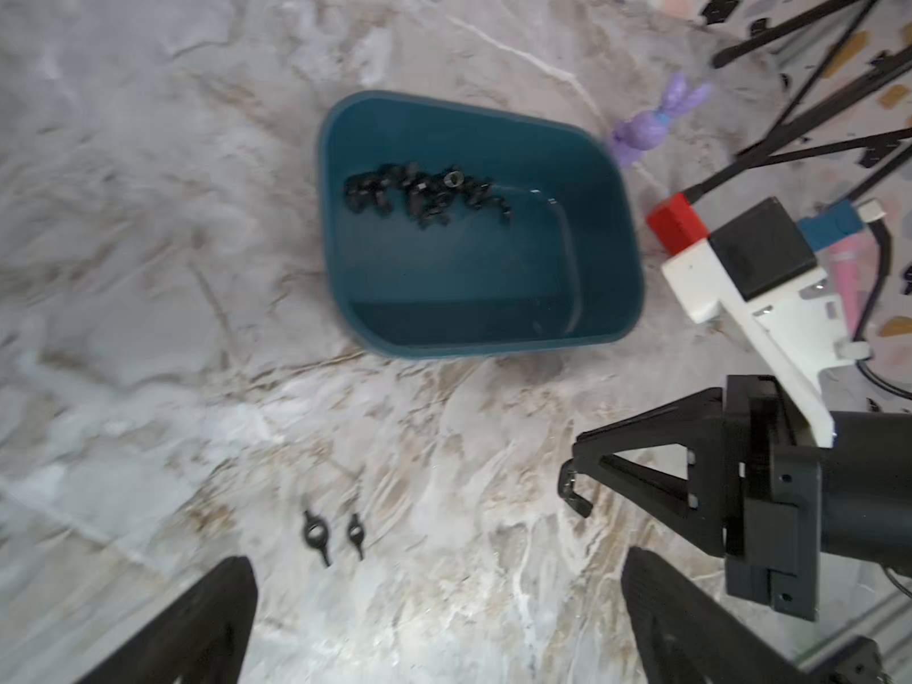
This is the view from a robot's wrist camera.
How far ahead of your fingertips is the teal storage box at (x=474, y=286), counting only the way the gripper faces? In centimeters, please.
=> About 24cm, forward only.
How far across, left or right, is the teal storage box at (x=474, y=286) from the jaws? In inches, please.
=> It comes to 1in right.
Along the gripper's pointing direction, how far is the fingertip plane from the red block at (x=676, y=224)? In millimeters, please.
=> Approximately 340mm.
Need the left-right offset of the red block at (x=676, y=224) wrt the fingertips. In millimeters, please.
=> 240mm right to line up with the red block at (x=676, y=224).
